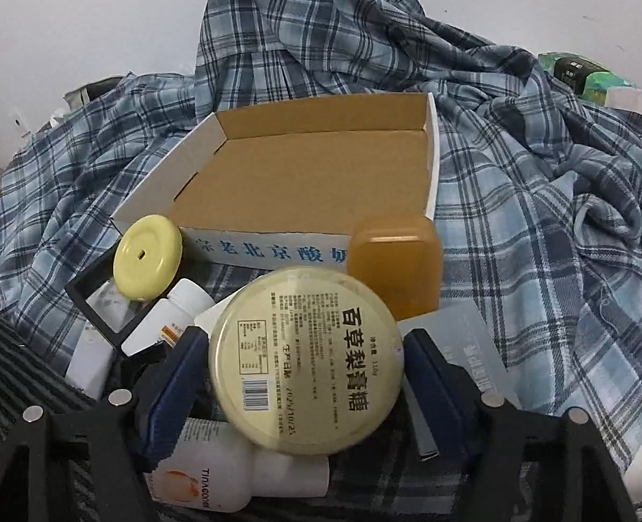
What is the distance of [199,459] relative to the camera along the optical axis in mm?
97

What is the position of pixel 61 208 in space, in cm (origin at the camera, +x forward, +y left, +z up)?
(29.6, 30.7, 6.0)

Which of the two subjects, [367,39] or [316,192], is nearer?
[316,192]

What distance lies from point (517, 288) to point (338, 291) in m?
0.112

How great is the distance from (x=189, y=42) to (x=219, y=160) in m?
0.318

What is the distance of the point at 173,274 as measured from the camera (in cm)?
18.4

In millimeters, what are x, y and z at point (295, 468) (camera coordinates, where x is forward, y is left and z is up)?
(106, 9, -79)

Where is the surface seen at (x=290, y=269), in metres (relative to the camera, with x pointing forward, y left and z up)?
(0.113, 0.011, -0.003)

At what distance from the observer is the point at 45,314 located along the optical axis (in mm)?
220

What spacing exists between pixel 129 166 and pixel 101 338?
242mm

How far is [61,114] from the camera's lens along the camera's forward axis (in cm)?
39.9

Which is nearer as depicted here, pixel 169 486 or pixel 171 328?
pixel 169 486

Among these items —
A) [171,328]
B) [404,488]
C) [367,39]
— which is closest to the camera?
[404,488]

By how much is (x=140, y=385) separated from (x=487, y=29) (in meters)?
0.551

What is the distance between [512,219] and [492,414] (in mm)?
151

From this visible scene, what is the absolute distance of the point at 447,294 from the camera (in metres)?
0.173

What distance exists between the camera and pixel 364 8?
0.263 meters

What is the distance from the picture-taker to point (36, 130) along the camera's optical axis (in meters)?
0.628

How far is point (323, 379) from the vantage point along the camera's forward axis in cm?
10.1

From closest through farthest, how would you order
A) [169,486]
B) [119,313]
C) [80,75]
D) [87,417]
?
[87,417] → [169,486] → [119,313] → [80,75]

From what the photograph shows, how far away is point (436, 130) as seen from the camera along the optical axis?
0.689ft

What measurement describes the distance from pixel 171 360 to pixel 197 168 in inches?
10.98

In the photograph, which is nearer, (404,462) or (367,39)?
(404,462)
